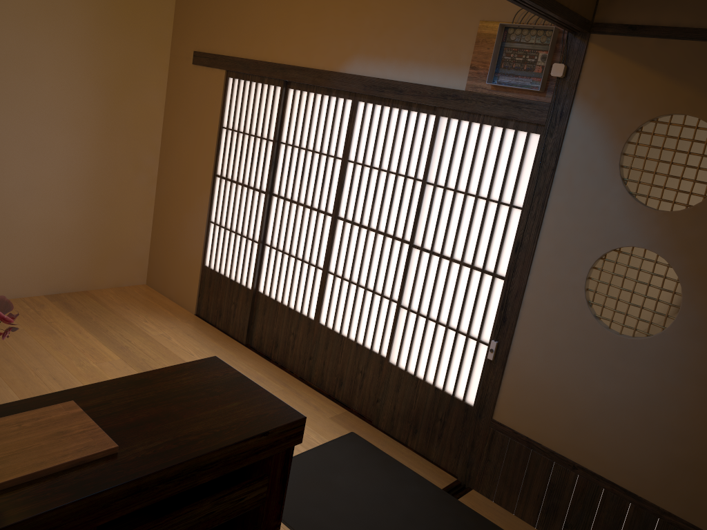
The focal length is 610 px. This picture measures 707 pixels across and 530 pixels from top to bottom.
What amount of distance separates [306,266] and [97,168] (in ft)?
7.85

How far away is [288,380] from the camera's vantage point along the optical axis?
4268mm

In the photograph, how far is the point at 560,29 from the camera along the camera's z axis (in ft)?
9.61

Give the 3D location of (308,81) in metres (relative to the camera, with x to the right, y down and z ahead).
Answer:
(-0.30, -1.11, 4.07)

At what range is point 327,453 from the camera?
11.4 feet

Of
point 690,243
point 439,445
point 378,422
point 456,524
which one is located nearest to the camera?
point 690,243

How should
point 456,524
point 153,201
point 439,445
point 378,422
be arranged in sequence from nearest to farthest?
point 456,524 → point 439,445 → point 378,422 → point 153,201

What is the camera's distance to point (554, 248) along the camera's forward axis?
3016 mm

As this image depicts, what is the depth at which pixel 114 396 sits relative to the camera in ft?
6.03

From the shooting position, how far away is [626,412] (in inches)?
111

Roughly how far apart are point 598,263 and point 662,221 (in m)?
1.49

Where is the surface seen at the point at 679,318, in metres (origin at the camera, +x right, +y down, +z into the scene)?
(1.42, 0.31, 2.66)

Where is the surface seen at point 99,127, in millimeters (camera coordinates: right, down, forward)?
(-2032, -959, 4887)

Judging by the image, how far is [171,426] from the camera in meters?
1.74

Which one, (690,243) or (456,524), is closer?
(690,243)

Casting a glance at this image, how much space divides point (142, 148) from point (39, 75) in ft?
3.25

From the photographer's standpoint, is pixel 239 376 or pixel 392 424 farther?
pixel 392 424

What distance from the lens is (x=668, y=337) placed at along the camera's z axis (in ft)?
8.83

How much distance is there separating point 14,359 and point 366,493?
7.86 feet

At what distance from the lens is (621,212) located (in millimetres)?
2797

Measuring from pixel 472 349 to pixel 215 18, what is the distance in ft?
11.0

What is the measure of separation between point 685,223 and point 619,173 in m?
0.36
